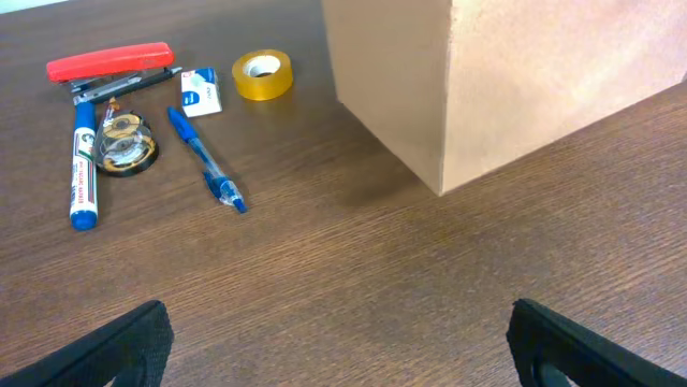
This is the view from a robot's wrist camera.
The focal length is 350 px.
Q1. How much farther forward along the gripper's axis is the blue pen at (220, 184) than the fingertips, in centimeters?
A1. 16.2 centimeters from the fingertips.

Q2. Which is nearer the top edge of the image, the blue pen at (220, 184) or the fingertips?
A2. The blue pen at (220, 184) is closer to the top edge than the fingertips.

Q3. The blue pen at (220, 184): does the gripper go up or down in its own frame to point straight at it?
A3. For pointing at the blue pen at (220, 184), the required vertical shift in the gripper's own frame is down.

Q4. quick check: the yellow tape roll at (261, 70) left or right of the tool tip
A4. The answer is left.

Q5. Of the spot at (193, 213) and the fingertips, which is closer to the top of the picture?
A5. The spot at (193, 213) is nearer the top of the picture than the fingertips.

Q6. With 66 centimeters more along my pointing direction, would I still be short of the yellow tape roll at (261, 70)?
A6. No.

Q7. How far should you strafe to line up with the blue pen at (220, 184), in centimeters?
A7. Looks like 9.0 centimeters left.

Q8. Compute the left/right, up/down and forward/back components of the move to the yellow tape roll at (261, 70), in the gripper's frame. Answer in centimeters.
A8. Move the gripper 7.9 centimeters left, 3.2 centimeters up and 27.8 centimeters forward.

